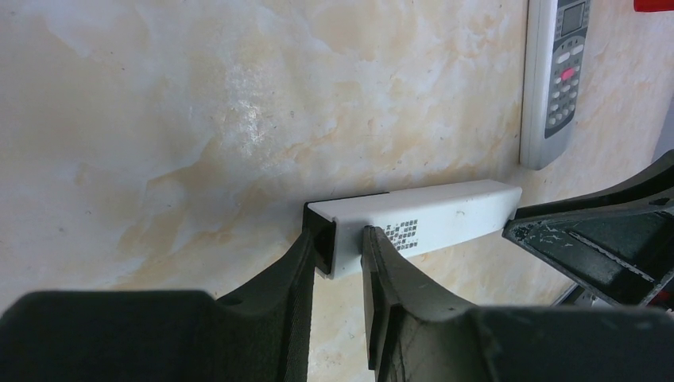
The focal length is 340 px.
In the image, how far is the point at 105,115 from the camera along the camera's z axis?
0.333 feet

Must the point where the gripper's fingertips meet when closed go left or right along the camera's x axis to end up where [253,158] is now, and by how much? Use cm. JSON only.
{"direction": "left", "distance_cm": 3.5}

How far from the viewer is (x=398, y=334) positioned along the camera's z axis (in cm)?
8.7

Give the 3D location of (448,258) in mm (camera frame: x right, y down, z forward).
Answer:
(76, 48, 247)

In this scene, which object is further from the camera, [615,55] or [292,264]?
[615,55]

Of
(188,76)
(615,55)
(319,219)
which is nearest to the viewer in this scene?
(188,76)

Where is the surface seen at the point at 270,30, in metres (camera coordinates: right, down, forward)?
(-0.026, -0.058, 0.123)

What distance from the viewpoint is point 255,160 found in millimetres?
135

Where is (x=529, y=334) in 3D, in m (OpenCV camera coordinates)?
(0.021, 0.016, 0.037)

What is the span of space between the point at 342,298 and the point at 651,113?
19.98 inches

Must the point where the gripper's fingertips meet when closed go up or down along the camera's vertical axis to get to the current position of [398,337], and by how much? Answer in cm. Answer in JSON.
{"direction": "down", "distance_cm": 1.8}

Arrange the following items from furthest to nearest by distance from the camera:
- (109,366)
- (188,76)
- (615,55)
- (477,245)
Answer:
1. (615,55)
2. (477,245)
3. (188,76)
4. (109,366)

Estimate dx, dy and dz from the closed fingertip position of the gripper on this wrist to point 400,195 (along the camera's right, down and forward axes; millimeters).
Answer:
(30, -17, 26)

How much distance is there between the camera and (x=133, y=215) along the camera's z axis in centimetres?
11.5

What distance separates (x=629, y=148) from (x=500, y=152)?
32.5 cm

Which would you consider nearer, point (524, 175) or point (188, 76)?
point (188, 76)

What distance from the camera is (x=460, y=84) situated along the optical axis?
0.642 ft

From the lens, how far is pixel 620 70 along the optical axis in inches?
13.28

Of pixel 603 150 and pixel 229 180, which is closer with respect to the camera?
pixel 229 180

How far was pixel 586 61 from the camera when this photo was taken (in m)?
0.28

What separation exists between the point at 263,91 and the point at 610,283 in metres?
0.22

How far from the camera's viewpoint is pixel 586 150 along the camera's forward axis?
34.8 cm

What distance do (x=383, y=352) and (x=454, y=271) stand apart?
0.559 feet

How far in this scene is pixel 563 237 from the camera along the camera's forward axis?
0.21m

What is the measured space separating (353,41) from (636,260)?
0.654ft

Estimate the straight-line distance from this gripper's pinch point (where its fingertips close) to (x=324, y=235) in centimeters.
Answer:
0.9

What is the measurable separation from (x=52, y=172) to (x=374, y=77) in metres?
0.12
